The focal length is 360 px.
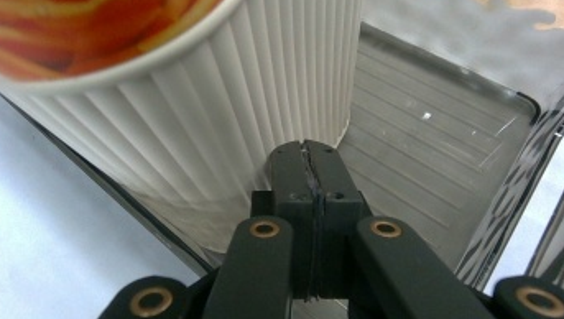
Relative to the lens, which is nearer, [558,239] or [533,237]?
[558,239]

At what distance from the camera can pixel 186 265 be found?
5.88 inches

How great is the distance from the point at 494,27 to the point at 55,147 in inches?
8.64

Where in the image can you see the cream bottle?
(194, 117)

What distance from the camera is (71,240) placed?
160 millimetres

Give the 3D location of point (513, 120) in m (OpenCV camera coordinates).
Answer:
(0.109, -0.018, 0.170)

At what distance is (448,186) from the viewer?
16.0 cm

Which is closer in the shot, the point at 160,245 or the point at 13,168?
the point at 160,245

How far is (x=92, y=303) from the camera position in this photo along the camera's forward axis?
14.8cm

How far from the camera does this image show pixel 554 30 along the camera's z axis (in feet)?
0.469

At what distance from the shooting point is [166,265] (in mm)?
152

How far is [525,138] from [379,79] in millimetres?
72

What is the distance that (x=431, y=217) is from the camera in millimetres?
154

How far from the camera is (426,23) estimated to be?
0.177 meters

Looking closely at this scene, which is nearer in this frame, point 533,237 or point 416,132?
point 533,237

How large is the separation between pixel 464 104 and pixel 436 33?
3.8 cm

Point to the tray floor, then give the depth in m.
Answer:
[425, 150], 0.168 m

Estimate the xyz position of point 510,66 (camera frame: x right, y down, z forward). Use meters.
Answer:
(0.106, -0.043, 0.167)

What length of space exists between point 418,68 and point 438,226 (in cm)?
8.3
